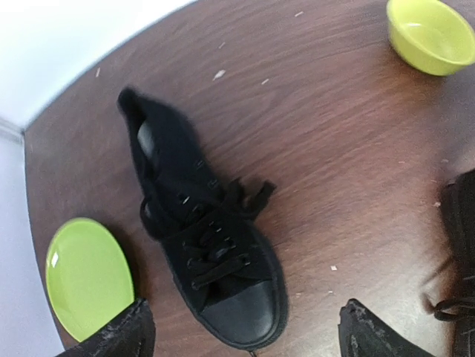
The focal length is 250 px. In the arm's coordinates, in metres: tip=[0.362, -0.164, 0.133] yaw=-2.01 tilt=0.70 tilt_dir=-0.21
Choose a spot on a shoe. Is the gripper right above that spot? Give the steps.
Shoe: pixel (228, 277)
Going straight down, the gripper lands at: (267, 288)
Error right in the picture ≈ -0.028 m
Error up in the picture ≈ 0.008 m
Picture right, in the arm's axes = (cos(yaw), sin(yaw)) = (cos(-2.01), sin(-2.01)) = (-0.425, -0.905)
Picture up, in the arm's axes = (-sin(yaw), cos(yaw)) = (0.905, -0.425)
Move = error right × picture right + error up × picture up = -0.028 × (-0.425, -0.905) + 0.008 × (0.905, -0.425) = (0.019, 0.022) m
Target = tip + move = (0.362, -0.164) + (0.019, 0.022) = (0.381, -0.142) m
Length of the move = √(0.019² + 0.022²) = 0.029 m
Lined up (within 0.02 m)? 0.029 ≥ 0.02, so no
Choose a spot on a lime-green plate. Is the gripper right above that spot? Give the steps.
Lime-green plate: pixel (90, 286)
Going straight down, the gripper lands at: (267, 288)
Error right in the picture ≈ -0.208 m
Error up in the picture ≈ -0.026 m
Picture right, in the arm's axes = (cos(yaw), sin(yaw)) = (cos(-2.01), sin(-2.01)) = (-0.425, -0.905)
Picture up, in the arm's axes = (-sin(yaw), cos(yaw)) = (0.905, -0.425)
Move = error right × picture right + error up × picture up = -0.208 × (-0.425, -0.905) + (-0.026) × (0.905, -0.425) = (0.065, 0.199) m
Target = tip + move = (0.362, -0.164) + (0.065, 0.199) = (0.427, 0.035) m
Length of the move = √(0.065² + 0.199²) = 0.209 m
Lined up (within 0.02 m)? 0.209 ≥ 0.02, so no
